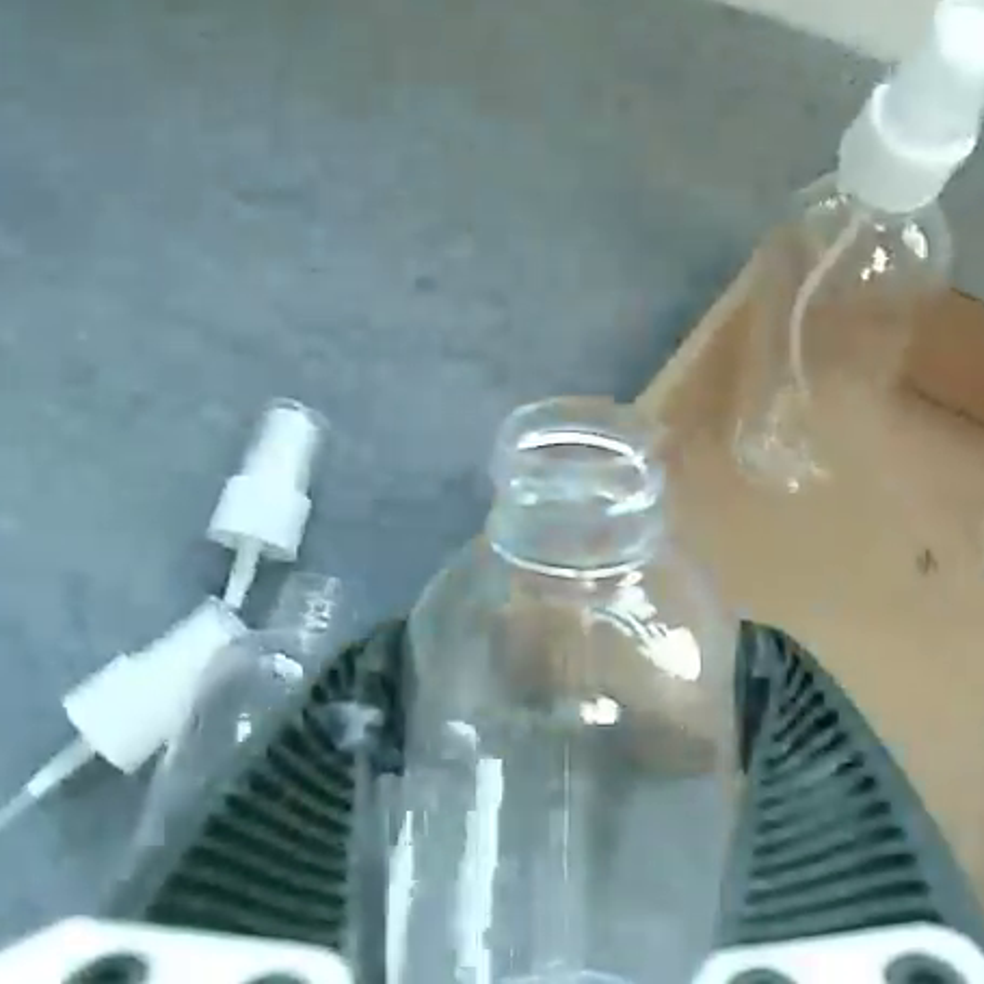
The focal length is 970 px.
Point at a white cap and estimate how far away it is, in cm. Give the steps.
Position in the image: (913, 135)
Edges: (895, 74), (978, 129)
Size in pixels = sqrt((978 - 895)^2 + (129 - 74)^2) = 100 px
Actual size: about 2.0 cm
Distance = focal length * actual size / size in pixels = 970 * 2.0 / 100 = 19.4 cm
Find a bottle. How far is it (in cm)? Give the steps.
Position in the image: (572, 736)
Edges: (408, 685), (734, 707)
Size in pixels = sqrt((734 - 408)^2 + (707 - 685)^2) = 327 px
Actual size: about 3.7 cm
Distance = focal length * actual size / size in pixels = 970 * 3.7 / 327 = 11.0 cm
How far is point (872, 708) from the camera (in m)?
0.254
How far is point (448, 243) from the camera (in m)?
0.338
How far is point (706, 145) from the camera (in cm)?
37.4
